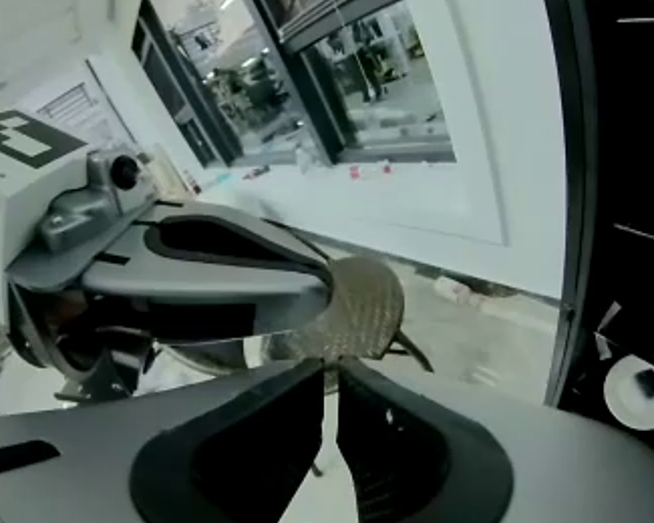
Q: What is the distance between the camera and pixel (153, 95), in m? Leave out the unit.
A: 2.810
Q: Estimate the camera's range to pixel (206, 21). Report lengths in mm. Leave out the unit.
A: 1425
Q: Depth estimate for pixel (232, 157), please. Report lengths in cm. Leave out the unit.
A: 271.1
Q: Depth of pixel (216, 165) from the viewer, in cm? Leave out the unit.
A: 302.0
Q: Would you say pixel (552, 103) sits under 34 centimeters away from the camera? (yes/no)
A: no
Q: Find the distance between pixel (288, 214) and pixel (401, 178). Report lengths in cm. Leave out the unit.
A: 79.1
